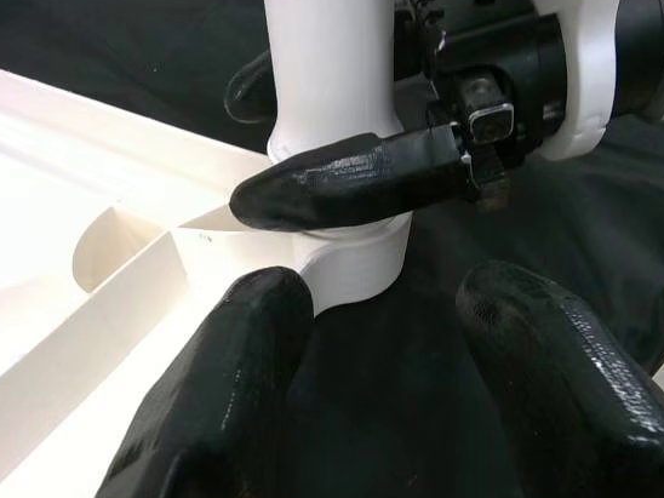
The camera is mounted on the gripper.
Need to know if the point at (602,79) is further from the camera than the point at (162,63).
No.

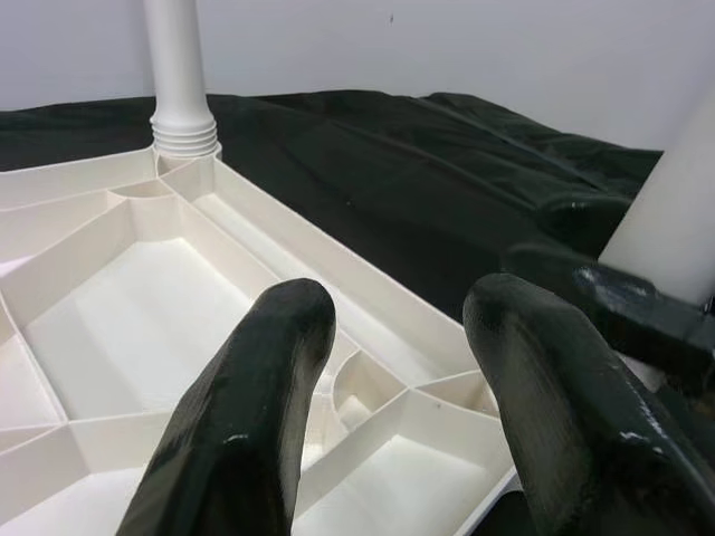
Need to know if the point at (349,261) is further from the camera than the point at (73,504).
Yes.

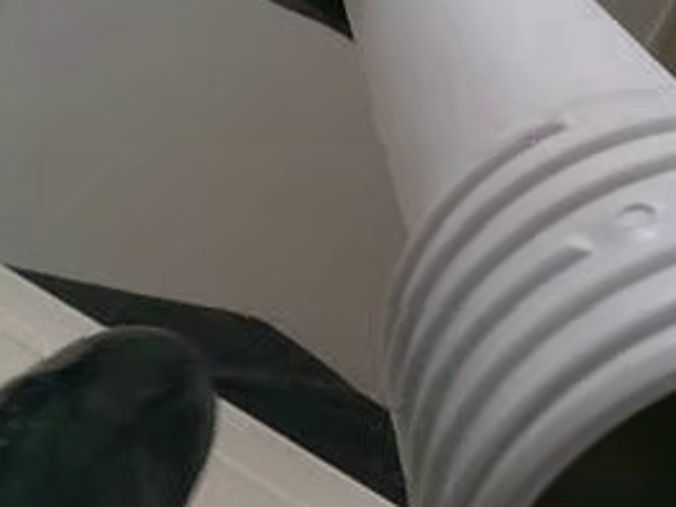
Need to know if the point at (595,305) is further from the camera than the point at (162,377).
No.

